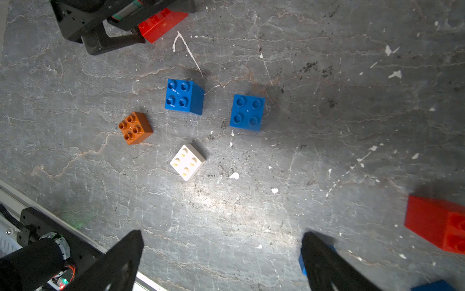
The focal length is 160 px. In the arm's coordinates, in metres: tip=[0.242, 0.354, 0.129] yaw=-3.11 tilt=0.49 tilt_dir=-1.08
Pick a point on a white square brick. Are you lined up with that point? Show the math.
White square brick: pixel (188, 161)
Going straight down, the gripper lands at: (246, 186)
Error right in the image ≈ -0.071 m
Error up in the image ≈ 0.030 m
Image right, in the arm's axes = (cos(yaw), sin(yaw)) = (cos(-3.11), sin(-3.11)) = (-1.000, -0.032)
Image up, in the arm's axes = (-sin(yaw), cos(yaw)) = (0.032, -1.000)
Move = error right × image right + error up × image up = -0.071 × (-1.000, -0.032) + 0.030 × (0.032, -1.000) = (0.072, -0.028) m
New position = tip + move = (0.242, 0.354) + (0.072, -0.028) = (0.314, 0.326) m
Length of the move = √(0.072² + (-0.028)²) = 0.077 m
Lined up (within 0.02 m)? 0.077 ≥ 0.02, so no
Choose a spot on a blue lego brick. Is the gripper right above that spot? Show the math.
Blue lego brick: pixel (184, 93)
Going straight down, the gripper lands at: (246, 186)
Error right in the image ≈ -0.064 m
Error up in the image ≈ 0.102 m
Image right, in the arm's axes = (cos(yaw), sin(yaw)) = (cos(-3.11), sin(-3.11)) = (-1.000, -0.032)
Image up, in the arm's axes = (-sin(yaw), cos(yaw)) = (0.032, -1.000)
Move = error right × image right + error up × image up = -0.064 × (-1.000, -0.032) + 0.102 × (0.032, -1.000) = (0.067, -0.100) m
New position = tip + move = (0.242, 0.354) + (0.067, -0.100) = (0.309, 0.254) m
Length of the move = √(0.067² + (-0.100)²) = 0.120 m
Lined up (within 0.02 m)? 0.120 ≥ 0.02, so no
